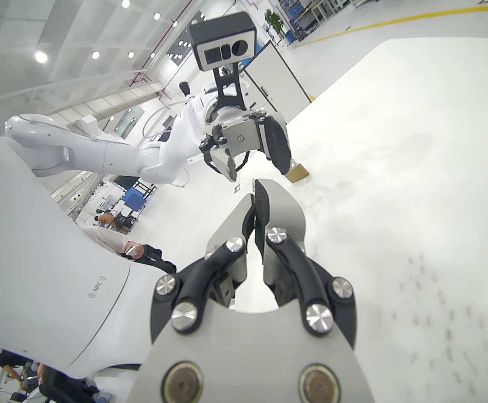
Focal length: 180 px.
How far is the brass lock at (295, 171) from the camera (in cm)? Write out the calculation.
Real size ≈ 4.1 cm
Edges: (288, 179), (302, 165)
Size in the image = √((302 − 288)² + (179 − 165)²) = 20 px
Depth = focal length × real size ÷ size in the image = 180 × 4.1 ÷ 20 = 36.9 cm
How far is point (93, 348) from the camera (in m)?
0.261
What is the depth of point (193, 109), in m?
0.343
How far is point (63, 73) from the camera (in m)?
3.244
